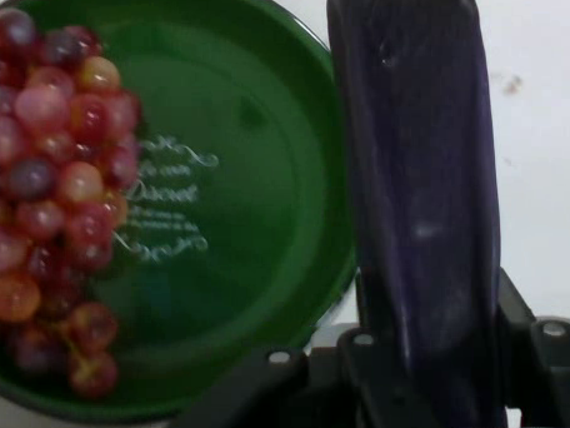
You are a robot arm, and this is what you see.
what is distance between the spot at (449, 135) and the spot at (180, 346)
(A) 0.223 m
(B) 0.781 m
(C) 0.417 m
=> (A)
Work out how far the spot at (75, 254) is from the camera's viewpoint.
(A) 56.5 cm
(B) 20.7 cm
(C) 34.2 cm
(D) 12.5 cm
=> (C)
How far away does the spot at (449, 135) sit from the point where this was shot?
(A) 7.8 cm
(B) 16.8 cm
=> (B)
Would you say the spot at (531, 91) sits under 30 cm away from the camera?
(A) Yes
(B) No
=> (B)
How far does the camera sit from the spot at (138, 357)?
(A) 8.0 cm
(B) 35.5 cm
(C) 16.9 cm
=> (B)
